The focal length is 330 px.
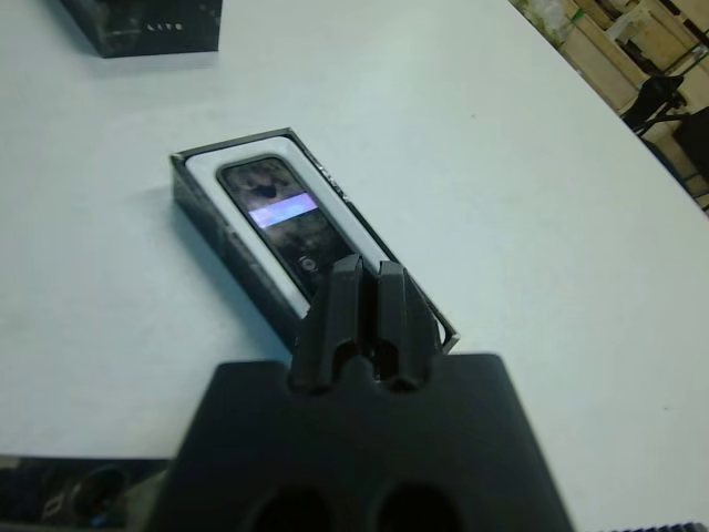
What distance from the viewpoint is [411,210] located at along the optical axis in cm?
16.2

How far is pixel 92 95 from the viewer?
0.119 metres

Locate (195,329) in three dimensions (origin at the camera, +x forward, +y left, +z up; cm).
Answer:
(10.0, 5.2, -1.4)

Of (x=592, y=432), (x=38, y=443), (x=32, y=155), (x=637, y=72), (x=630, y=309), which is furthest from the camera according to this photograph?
(x=637, y=72)

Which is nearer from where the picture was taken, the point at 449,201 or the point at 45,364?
the point at 45,364

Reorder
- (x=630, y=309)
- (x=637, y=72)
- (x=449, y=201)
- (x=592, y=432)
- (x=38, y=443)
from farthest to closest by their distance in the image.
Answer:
(x=637, y=72) > (x=630, y=309) > (x=449, y=201) > (x=592, y=432) > (x=38, y=443)

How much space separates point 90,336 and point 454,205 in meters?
0.162

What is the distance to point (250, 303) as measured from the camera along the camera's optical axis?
110 millimetres

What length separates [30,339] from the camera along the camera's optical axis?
8.1 cm

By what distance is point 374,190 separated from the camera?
0.158m

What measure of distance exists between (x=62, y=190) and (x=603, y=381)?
0.234 m

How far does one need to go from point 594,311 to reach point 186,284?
0.670 feet

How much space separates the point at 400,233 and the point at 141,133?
10.9 cm

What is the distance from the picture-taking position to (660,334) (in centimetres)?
20.5

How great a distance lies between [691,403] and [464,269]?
164mm

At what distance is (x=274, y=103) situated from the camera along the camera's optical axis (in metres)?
0.156

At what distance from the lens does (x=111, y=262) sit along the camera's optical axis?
0.098 metres

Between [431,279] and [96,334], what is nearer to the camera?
[96,334]

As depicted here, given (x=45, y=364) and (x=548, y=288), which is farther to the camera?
(x=548, y=288)

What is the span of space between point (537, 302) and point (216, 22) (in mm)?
207

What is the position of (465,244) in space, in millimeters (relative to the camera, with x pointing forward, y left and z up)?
(167, -51, 20)

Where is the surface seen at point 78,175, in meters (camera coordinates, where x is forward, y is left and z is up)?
(0.104, 0.092, 0.035)

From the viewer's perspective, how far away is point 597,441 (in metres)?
0.142
